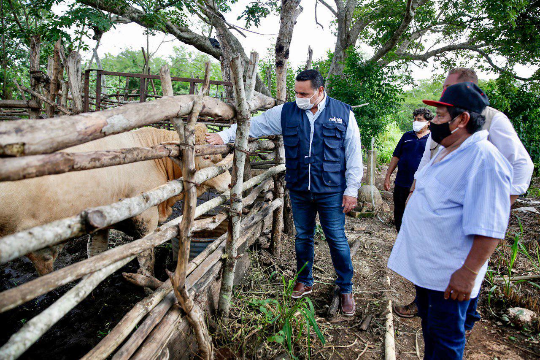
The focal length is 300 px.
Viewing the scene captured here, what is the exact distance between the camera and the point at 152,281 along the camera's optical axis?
2.11 metres

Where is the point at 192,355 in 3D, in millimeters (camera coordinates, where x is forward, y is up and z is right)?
(2217, -1290, -570)

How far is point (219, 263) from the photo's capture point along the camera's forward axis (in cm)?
260

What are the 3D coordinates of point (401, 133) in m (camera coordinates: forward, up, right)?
(16.55, 2.53, 7.23)

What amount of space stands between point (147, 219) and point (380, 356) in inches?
98.5

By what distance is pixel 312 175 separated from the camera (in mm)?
2838

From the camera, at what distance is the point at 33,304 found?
10.6ft

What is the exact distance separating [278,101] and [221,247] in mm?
1938

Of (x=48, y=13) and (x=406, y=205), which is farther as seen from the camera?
(x=48, y=13)

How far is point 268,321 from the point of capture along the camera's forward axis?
98.0 inches

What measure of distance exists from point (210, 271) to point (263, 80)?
1157cm

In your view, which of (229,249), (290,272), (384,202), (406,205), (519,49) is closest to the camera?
(406,205)

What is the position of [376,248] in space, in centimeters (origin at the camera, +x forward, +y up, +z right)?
(473, -107, 167)

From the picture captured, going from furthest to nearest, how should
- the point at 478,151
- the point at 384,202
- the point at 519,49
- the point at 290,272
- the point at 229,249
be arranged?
the point at 519,49
the point at 384,202
the point at 290,272
the point at 229,249
the point at 478,151

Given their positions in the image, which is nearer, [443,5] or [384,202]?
[384,202]

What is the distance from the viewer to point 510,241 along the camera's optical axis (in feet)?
15.6

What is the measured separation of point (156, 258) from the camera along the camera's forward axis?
4059 millimetres

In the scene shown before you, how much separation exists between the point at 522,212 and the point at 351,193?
597cm

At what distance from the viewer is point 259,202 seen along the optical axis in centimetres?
384

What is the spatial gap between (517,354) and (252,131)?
305cm

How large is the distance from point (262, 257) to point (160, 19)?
8749 millimetres

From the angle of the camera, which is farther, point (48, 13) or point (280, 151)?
point (48, 13)

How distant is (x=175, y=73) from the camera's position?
32.0 m
